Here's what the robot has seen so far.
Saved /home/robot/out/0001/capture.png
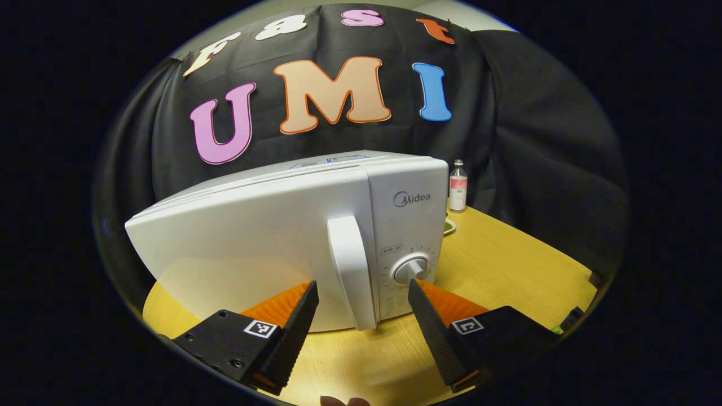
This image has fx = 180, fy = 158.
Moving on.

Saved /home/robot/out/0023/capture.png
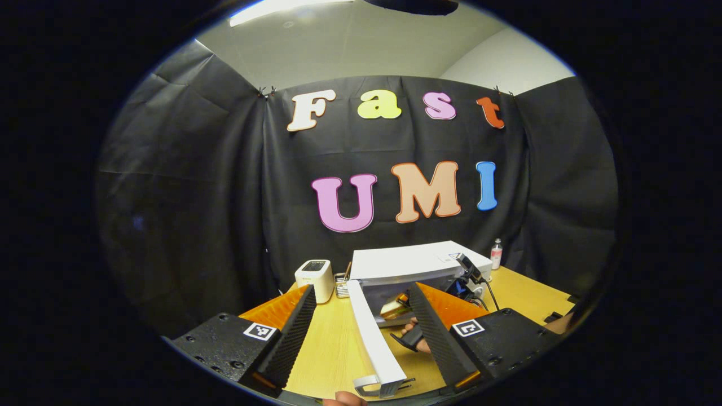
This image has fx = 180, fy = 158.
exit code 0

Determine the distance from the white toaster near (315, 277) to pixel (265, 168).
Roughly 65.5 cm.

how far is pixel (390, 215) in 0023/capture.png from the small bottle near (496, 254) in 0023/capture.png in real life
Best guess: 57.5 cm.

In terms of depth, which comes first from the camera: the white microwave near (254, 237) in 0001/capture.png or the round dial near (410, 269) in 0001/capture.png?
The white microwave is closest.

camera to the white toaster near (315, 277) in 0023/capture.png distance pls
Roughly 58.0 cm from the viewpoint.

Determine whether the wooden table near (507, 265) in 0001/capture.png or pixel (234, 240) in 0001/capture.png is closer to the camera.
It's pixel (234, 240) in 0001/capture.png.

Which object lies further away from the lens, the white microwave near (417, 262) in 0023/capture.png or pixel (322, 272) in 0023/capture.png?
Farther: pixel (322, 272) in 0023/capture.png

